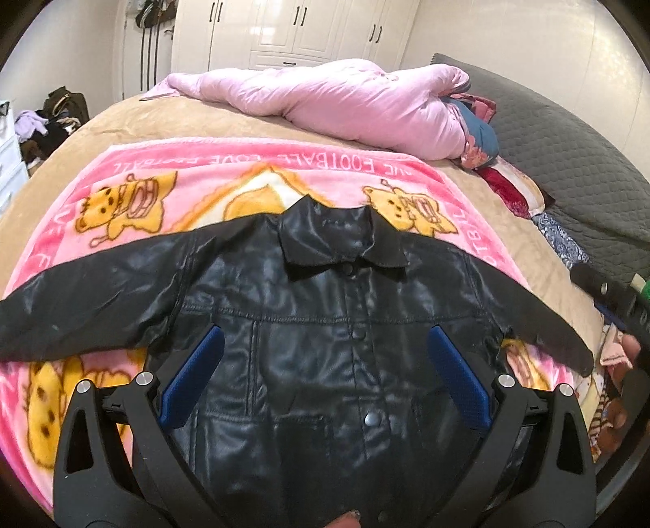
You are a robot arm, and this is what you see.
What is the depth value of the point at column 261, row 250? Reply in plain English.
The range from the camera to the point at column 261, row 250 is 33.9 centimetres.

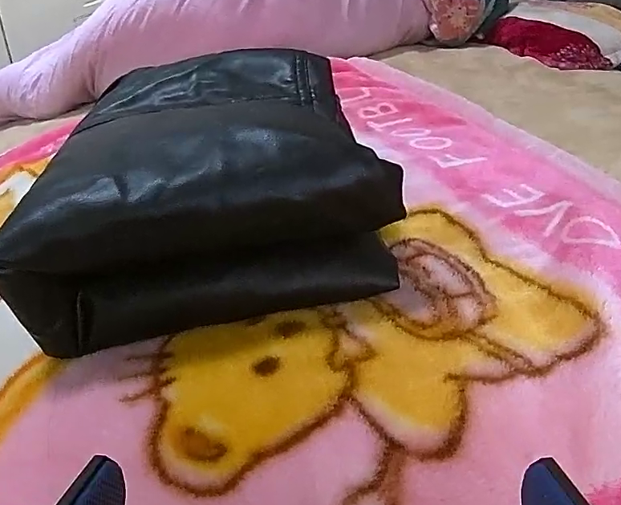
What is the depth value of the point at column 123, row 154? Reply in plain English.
The range from the camera to the point at column 123, row 154 is 25.3 centimetres.

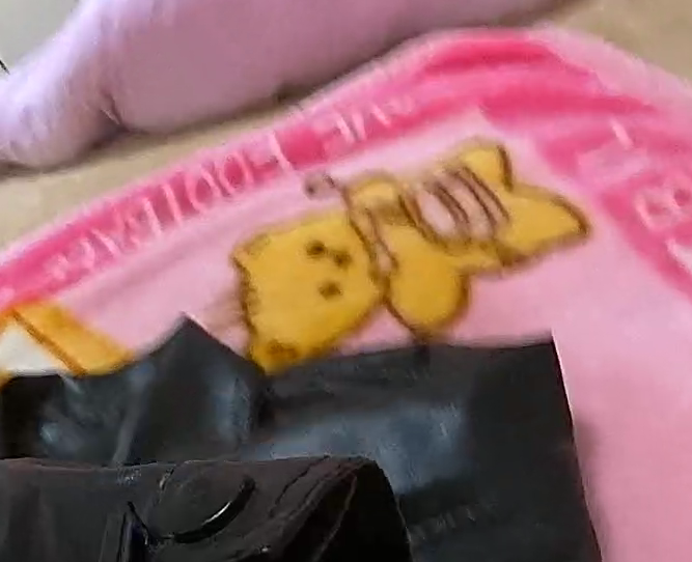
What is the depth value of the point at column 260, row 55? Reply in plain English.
The range from the camera to the point at column 260, row 55 is 68.2 centimetres.

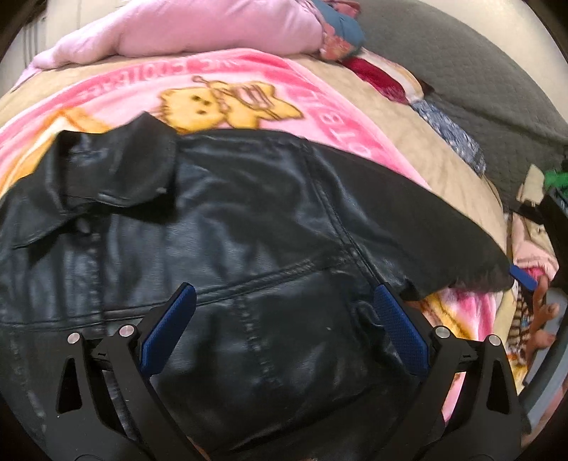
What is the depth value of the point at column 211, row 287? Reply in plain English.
The range from the camera to the point at column 211, row 287 is 14.5 centimetres.

